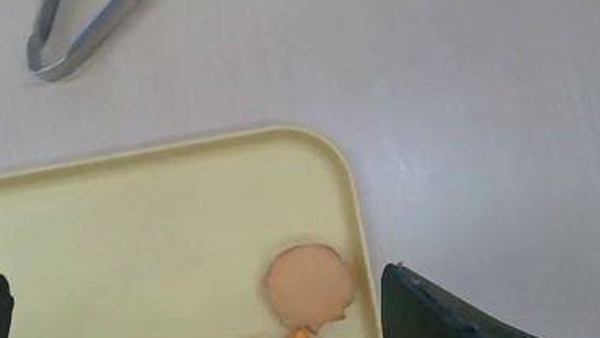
Question: After flipping this image so left swaps with right, is the smooth yellow tray at [135, 257] on the right or left?
Answer: right

Question: To find the smooth yellow tray at [135, 257] in a copy of this photo rotated 180 degrees, should you look on the left or right?
Answer: right

